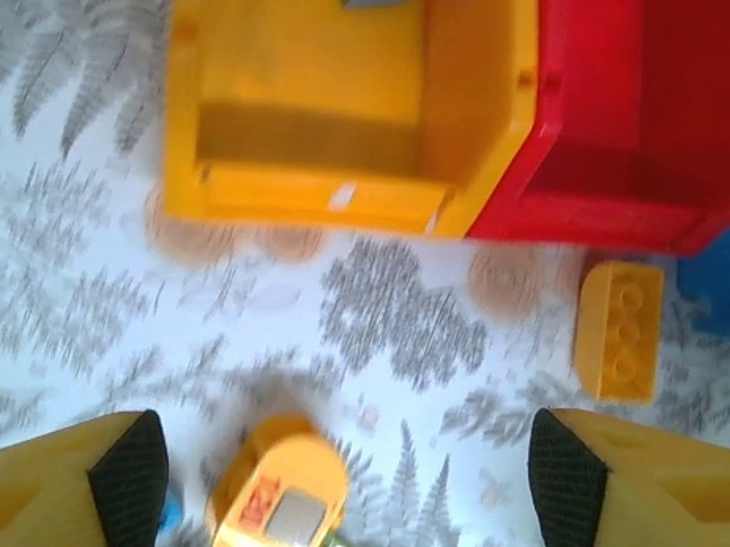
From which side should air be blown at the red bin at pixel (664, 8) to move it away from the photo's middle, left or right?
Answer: left
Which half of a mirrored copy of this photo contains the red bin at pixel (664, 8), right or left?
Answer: left
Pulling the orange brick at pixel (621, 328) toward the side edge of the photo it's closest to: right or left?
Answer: right
